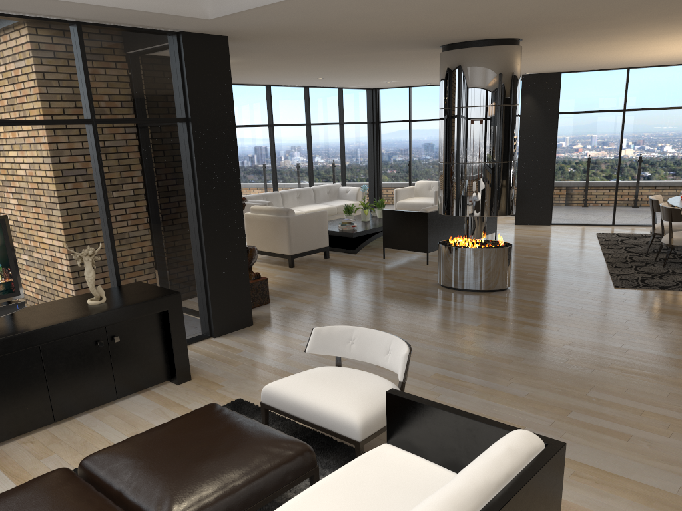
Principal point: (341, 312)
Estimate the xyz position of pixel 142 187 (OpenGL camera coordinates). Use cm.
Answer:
(-169, 106, -501)

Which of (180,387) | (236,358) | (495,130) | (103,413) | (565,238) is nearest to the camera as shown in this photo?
(103,413)

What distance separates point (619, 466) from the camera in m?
3.34

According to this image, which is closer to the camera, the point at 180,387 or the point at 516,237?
the point at 180,387

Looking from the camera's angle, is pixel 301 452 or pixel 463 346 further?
pixel 463 346

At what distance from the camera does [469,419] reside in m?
2.39

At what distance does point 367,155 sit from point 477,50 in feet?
23.2

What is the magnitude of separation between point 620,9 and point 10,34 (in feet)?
15.2

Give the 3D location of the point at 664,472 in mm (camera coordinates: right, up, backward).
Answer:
(1796, -895, -3265)

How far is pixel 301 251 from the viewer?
340 inches

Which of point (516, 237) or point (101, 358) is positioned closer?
point (101, 358)

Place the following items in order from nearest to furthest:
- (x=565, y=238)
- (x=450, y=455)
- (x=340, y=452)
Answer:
(x=450, y=455), (x=340, y=452), (x=565, y=238)

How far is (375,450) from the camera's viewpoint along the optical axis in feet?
8.63

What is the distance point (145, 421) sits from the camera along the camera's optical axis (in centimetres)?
410

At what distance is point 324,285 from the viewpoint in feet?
24.8

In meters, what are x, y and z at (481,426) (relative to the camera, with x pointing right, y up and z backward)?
(0.56, -0.46, -2.36)

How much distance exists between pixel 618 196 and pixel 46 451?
10.3 meters

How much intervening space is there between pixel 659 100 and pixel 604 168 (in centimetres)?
138

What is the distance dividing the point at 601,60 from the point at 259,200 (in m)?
5.78

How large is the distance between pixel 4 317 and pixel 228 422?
2120mm

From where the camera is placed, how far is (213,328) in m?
5.70

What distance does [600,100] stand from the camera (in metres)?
10.4

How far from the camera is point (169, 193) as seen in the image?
521 centimetres
